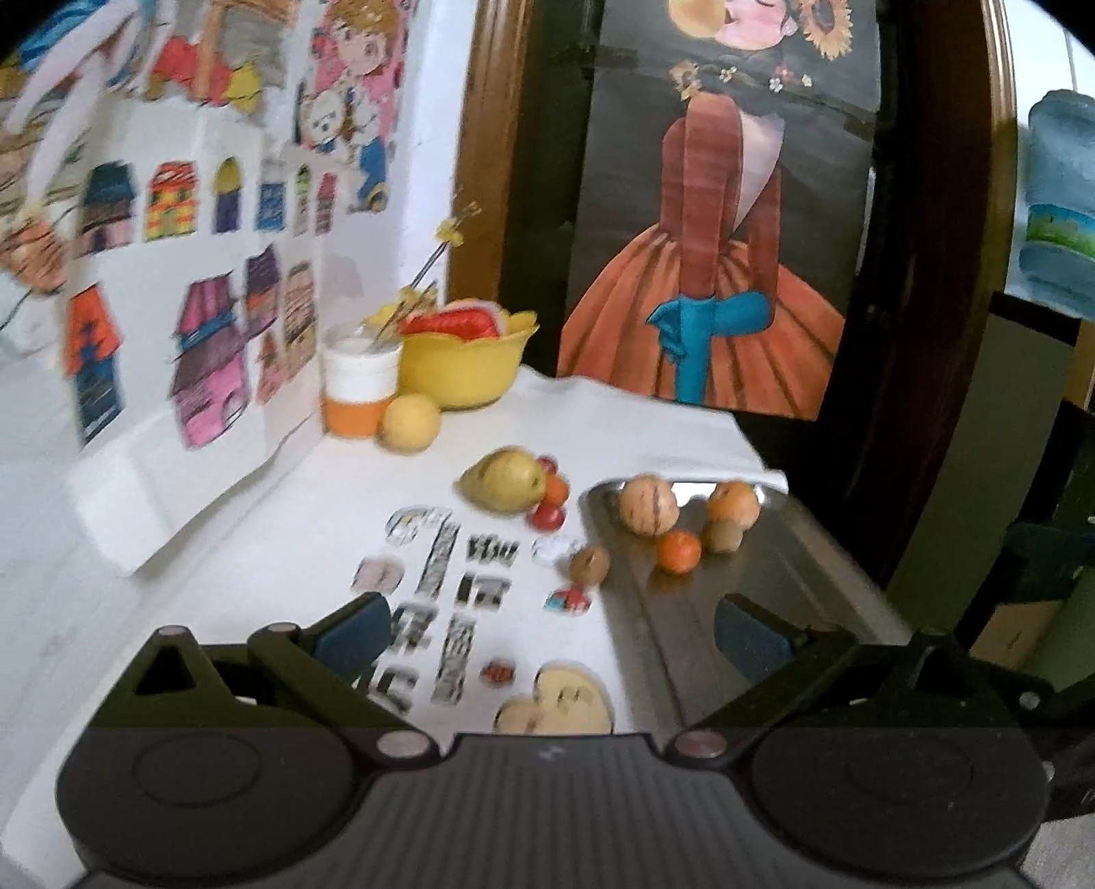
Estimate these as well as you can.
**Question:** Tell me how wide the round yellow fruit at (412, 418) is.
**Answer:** 0.058 m

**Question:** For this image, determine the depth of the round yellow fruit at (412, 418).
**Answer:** 0.467 m

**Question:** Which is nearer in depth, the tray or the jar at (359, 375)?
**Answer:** the tray

